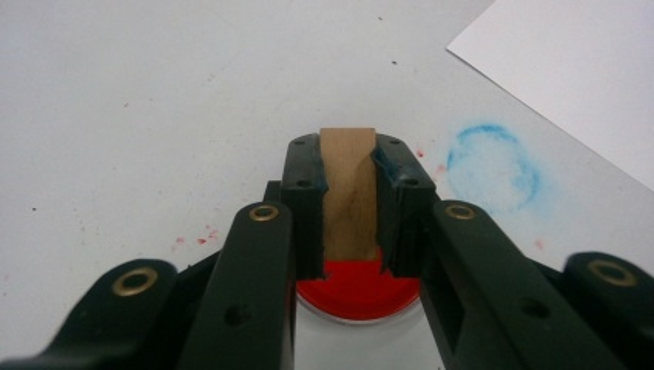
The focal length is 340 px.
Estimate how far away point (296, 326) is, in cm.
15.5
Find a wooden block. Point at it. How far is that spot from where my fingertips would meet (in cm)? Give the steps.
Where the fingertips would meet: pixel (342, 170), depth ≈ 10.8 cm
Wooden block: pixel (346, 142), depth ≈ 10.0 cm
Forward = object depth - fingertip depth = 10.0 - 10.8 = -0.8 cm
Right of the fingertips ≈ 0.1 cm
Down from the fingertips ≈ -0.8 cm
Straight-line distance = sqrt(forward^2 + right^2 + down^2) = sqrt((-0.8)^2 + 0.1^2 + (-0.8)^2) = 1.1 cm
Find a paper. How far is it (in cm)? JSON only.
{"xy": [563, 51], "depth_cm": 18.8}
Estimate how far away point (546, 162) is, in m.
0.170
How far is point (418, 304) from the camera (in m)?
0.153
